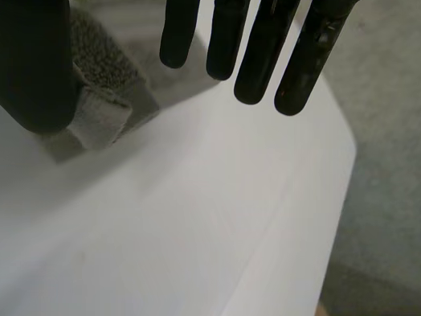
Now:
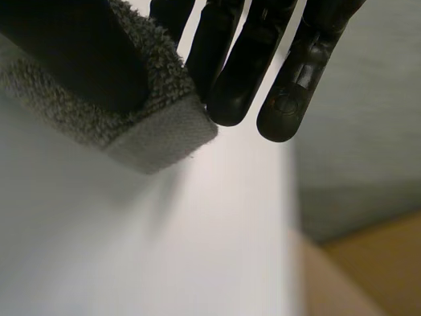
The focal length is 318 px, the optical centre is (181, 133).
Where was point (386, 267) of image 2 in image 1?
out of view
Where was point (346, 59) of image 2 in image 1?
[413, 166]
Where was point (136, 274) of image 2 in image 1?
[211, 291]
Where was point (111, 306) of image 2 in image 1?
[196, 304]
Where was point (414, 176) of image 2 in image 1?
out of view
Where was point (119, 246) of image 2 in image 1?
[208, 272]
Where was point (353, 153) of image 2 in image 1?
[392, 248]
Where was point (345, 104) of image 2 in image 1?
[400, 203]
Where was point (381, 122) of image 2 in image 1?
out of view
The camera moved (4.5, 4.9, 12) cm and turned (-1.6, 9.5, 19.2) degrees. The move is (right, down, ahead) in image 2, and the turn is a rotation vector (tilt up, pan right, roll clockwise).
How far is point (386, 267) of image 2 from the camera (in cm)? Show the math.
In image 1: out of view, so can't triangulate
Depth ≈ 68.1 cm
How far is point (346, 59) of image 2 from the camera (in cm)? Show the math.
In image 1: (413, 166)
Lens distortion: small
Without the rotation = (413, 166) rotated by (1.6, -9.5, -19.2) degrees = (338, 92)
Disparity in y = 92 − 59 = 33 px
Pixels from centre = 92 − 133 = -41 px
Depth = (focal length × move down − pixels from centre × move ahead) / disparity = (318 × 4.9 − (-41) × 12) / 33 = (1558.2 − (-492)) / 33 = 2050.2 / 33 = 62.1 cm
